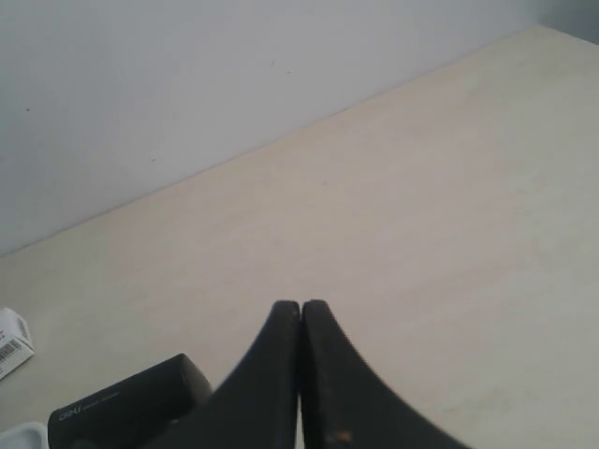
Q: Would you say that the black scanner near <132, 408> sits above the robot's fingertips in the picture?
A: no
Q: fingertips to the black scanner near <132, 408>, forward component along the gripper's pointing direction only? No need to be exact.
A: 14 cm
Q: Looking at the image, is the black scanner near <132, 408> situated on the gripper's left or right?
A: left
